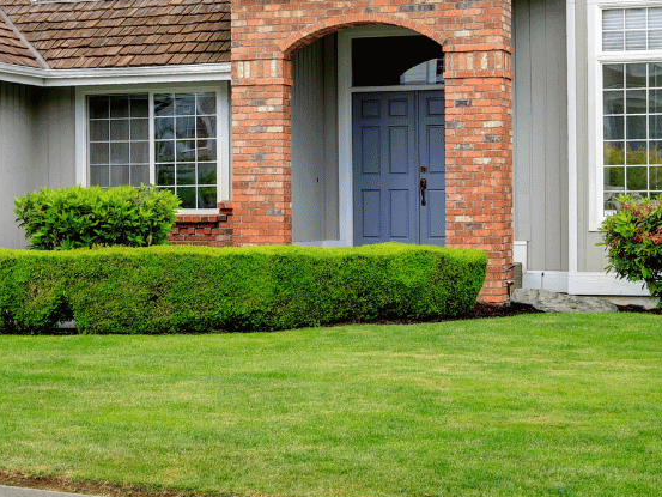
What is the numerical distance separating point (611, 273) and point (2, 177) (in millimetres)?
7545

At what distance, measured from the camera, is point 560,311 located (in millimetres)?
14896

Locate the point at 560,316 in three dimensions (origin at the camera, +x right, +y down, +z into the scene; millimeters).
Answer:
(2277, 675, 14267)

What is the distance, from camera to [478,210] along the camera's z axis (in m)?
15.5

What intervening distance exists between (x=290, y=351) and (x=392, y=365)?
4.06 ft

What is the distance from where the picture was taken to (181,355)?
1140cm

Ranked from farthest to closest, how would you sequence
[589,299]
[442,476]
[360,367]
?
[589,299]
[360,367]
[442,476]

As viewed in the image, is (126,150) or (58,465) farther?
(126,150)

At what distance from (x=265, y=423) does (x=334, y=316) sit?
5.66m

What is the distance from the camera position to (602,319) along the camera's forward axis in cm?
1408

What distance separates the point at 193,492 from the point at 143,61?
36.7 feet

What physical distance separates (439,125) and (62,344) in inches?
287

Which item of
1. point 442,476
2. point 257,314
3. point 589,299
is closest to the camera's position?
point 442,476

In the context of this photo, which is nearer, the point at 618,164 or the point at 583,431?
the point at 583,431

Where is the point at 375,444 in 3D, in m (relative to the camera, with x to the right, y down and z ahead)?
(0.23, 1.06, 7.68)

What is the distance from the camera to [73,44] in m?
17.9

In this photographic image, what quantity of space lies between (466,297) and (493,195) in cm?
159

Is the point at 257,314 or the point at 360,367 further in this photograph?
the point at 257,314

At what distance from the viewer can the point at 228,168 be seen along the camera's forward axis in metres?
17.6

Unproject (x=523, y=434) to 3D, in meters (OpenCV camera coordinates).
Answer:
(1.06, 1.03, 7.94)

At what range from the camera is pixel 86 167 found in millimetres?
18287

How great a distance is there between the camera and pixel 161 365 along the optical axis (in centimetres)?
1072

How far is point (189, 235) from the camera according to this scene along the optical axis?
686 inches
